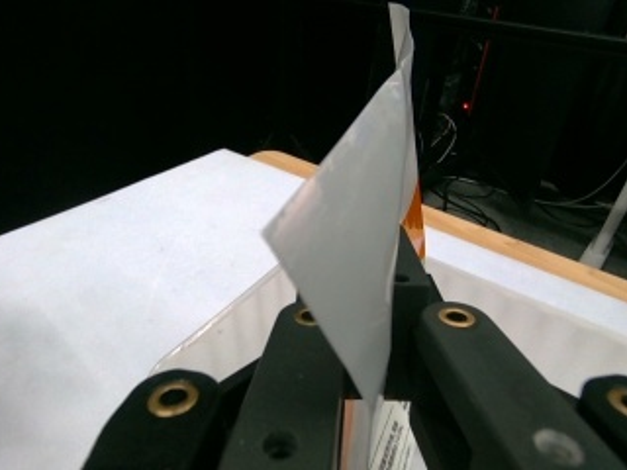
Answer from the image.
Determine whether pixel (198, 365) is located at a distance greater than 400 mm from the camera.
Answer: No
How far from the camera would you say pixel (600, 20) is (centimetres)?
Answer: Roughly 118.9 cm
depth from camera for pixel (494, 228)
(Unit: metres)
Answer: Roughly 1.624 m
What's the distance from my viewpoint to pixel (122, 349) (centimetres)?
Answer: Roughly 27.3 cm
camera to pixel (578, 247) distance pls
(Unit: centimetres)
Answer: Roughly 154.2 cm
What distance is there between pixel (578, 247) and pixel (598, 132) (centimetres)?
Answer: Roughly 46.8 cm
